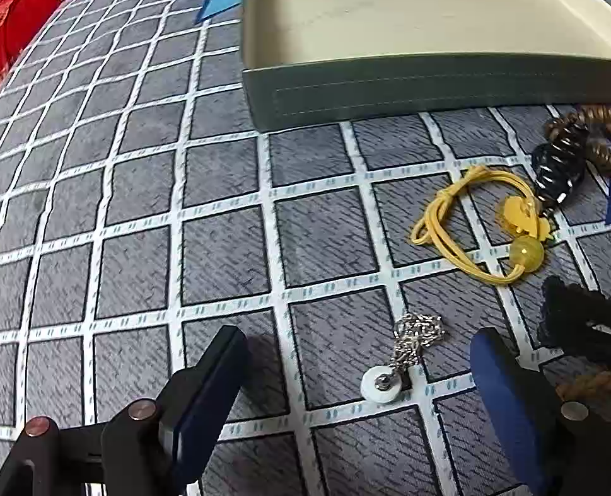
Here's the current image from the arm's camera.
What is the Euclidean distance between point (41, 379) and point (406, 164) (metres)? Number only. 0.177
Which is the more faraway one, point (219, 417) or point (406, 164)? point (406, 164)
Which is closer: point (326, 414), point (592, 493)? point (592, 493)
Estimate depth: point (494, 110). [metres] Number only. 0.175
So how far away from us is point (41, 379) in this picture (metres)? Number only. 0.125
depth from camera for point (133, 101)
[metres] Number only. 0.203
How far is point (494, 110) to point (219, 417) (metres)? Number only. 0.185
